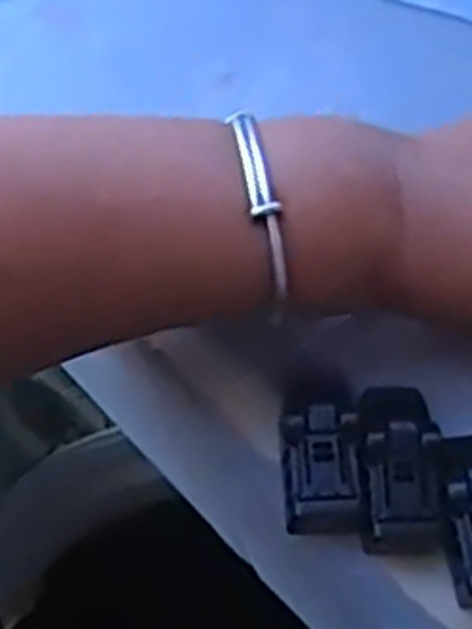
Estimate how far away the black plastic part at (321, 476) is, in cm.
31.8
